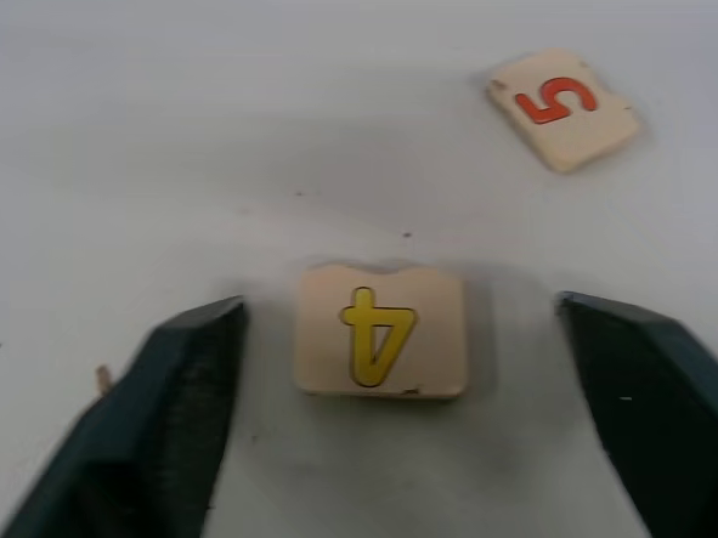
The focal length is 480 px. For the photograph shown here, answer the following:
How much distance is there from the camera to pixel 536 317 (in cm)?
10.6

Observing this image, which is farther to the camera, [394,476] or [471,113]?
[471,113]

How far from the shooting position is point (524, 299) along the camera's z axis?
0.108 m

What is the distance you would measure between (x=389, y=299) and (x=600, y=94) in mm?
87

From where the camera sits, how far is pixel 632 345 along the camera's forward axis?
7.4cm

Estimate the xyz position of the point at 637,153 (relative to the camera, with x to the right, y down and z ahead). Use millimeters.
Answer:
(73, -30, 123)

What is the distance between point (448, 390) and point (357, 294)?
0.091ft

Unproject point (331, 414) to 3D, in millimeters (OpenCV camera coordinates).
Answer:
(-6, 30, 97)

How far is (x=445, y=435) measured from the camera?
3.74 inches

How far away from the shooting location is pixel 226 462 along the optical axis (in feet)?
0.301

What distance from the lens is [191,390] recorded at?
70 mm

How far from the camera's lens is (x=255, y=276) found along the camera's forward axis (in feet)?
0.362

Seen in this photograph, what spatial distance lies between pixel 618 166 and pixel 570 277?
3.6cm

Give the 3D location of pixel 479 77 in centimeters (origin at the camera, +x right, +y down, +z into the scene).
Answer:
(3.5, -5.5, 13.6)

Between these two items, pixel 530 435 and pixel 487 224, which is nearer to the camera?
pixel 530 435

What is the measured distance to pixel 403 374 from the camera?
9.7 cm

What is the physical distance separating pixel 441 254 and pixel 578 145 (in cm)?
4.9

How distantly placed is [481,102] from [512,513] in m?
0.102

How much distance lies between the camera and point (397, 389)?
0.095 m

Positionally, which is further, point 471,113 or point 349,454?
point 471,113
